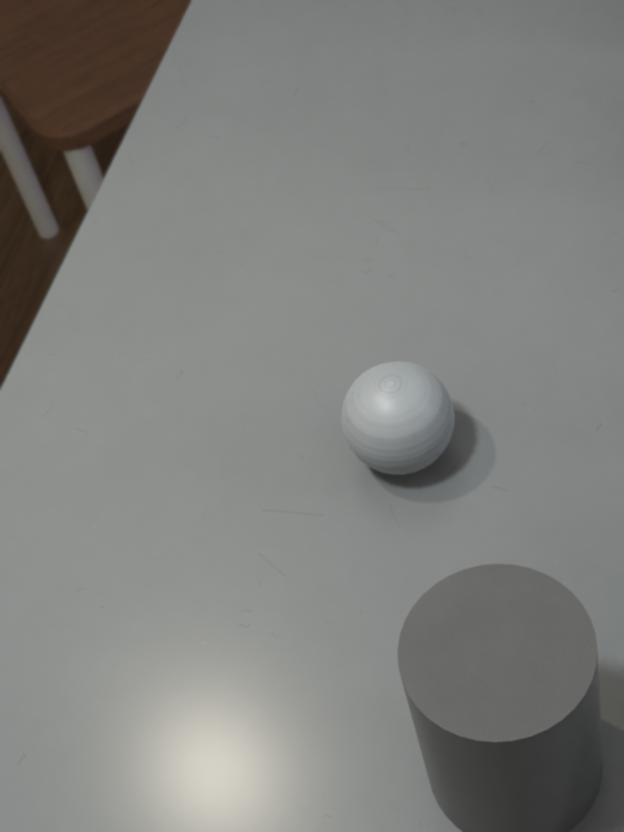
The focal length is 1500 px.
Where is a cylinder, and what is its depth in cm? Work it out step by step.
Location: (504, 699)
Edge pixels: (408, 703), (598, 694)
Span in the image = √((598 − 408)² + (703 − 694)²) = 190 px
Actual span ≈ 5.6 cm
Depth = focal length × actual span ÷ span in the image = 1500 × 5.6 ÷ 190 = 44.2 cm
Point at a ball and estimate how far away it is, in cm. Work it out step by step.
Location: (397, 418)
Edge pixels: (397, 361), (397, 474)
Span in the image = 474 − 361 = 113 px
Actual span ≈ 4.2 cm
Depth = focal length × actual span ÷ span in the image = 1500 × 4.2 ÷ 113 = 55.8 cm
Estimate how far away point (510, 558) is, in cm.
55.0
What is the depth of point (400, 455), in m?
0.554
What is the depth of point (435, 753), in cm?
45.0
